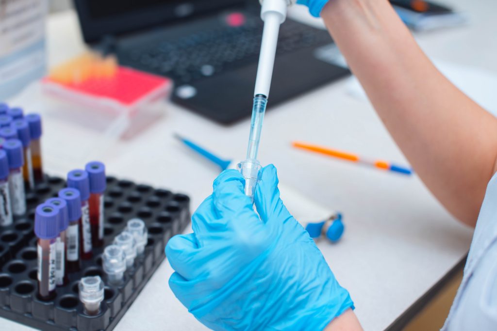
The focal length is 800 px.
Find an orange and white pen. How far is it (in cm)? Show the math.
Location: (353, 158)
Endpoints: (292, 143), (411, 172)
Apparent size = sqrt((411 - 292)^2 + (172 - 143)^2) = 122 px
Actual size: about 12.1 cm
Distance from the camera = focal length * actual size / apparent size = 800 * 12.1 / 122 = 79.3 cm
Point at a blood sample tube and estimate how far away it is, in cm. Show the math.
Location: (46, 249)
Endpoints: (46, 203), (46, 300)
Apparent size = 300 - 203 = 97 px
Actual size: about 6.8 cm
Distance from the camera = focal length * actual size / apparent size = 800 * 6.8 / 97 = 56.1 cm
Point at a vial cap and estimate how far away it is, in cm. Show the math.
Location: (46, 222)
Endpoints: (45, 203), (46, 239)
Apparent size = sqrt((46 - 45)^2 + (239 - 203)^2) = 36 px
Actual size: about 2.5 cm
Distance from the camera = focal length * actual size / apparent size = 800 * 2.5 / 36 = 55.6 cm
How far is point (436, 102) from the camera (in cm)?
67.8
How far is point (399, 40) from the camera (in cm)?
68.7
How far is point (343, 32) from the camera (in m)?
0.693
